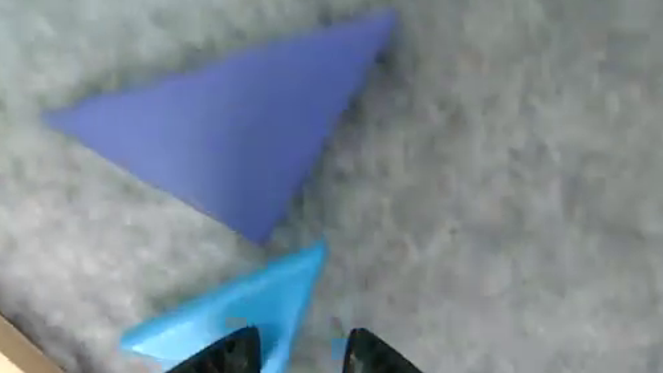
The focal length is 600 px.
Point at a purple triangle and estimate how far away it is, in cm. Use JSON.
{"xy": [228, 134], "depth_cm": 11.2}
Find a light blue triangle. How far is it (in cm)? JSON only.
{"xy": [269, 299], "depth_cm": 12.5}
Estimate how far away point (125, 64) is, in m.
0.118
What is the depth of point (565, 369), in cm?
12.8
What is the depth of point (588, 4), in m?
0.106
